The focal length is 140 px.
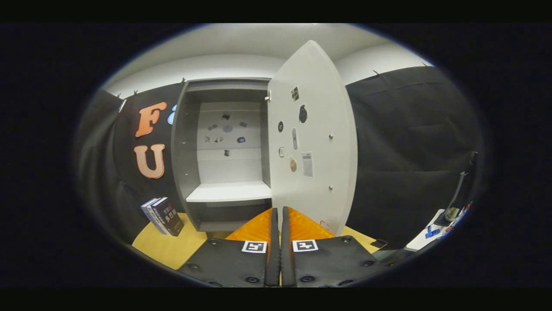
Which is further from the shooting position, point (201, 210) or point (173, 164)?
point (201, 210)

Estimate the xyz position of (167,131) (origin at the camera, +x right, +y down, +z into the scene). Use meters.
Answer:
(-0.823, -0.250, 0.781)

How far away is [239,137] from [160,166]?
2.168ft

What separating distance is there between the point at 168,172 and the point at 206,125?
19.80 inches

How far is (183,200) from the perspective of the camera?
0.433 meters

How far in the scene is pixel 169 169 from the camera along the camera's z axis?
2.602ft

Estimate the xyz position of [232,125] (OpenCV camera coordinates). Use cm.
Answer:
(-28.2, -24.2, 79.3)

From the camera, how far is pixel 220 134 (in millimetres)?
771

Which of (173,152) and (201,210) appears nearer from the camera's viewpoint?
(173,152)

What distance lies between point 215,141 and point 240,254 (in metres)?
0.808

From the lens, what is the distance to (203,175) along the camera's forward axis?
74.8 centimetres

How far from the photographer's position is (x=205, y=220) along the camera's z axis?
0.617 metres

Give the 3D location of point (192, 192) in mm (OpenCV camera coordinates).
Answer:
(-400, 168, 551)

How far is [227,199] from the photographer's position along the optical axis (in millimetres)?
510

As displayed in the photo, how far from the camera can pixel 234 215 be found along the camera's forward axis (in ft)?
2.394

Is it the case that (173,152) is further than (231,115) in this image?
No

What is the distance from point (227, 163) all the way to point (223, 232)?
45.1 cm

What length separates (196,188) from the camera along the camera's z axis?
2.063 ft

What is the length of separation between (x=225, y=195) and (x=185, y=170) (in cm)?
21.7

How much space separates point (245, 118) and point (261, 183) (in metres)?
0.457

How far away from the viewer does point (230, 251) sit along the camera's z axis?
6.7 cm
